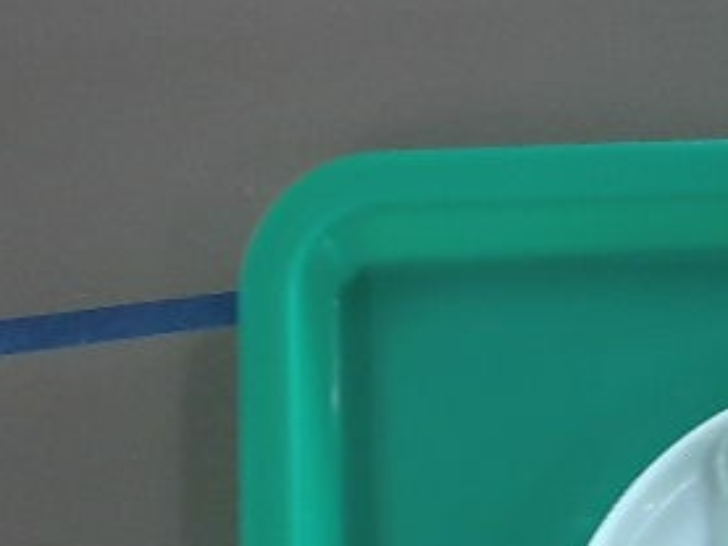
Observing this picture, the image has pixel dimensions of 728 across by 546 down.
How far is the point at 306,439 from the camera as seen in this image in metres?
0.313

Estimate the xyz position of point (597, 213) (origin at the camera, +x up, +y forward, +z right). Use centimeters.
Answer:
(1.6, 32.5, 6.3)

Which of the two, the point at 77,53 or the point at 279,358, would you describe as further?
the point at 77,53

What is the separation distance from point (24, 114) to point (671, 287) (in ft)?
0.621

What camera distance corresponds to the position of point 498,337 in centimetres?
34.0

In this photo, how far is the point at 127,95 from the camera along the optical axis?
1.165ft

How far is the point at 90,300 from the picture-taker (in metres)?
0.346

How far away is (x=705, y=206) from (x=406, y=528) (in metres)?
0.119

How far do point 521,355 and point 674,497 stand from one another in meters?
0.057

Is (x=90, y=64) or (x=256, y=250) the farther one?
(x=90, y=64)

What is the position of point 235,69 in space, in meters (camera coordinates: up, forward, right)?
(0.058, 0.356, -0.037)

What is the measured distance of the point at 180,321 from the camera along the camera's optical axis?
34.5 centimetres

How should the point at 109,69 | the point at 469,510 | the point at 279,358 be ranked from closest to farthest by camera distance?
the point at 279,358
the point at 469,510
the point at 109,69

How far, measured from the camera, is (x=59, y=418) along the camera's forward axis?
34.1 centimetres

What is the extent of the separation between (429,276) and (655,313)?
0.065 m

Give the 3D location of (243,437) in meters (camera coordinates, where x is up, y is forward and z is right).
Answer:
(-0.041, 0.307, -0.030)

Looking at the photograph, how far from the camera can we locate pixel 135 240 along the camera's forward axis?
349 millimetres

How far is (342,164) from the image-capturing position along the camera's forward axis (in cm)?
32.0

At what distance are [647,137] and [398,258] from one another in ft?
0.272

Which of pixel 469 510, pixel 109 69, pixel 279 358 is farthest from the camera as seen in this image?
pixel 109 69

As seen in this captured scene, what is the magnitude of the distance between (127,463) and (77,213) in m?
0.071

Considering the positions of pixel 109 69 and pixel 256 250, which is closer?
pixel 256 250

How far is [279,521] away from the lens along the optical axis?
11.93 inches
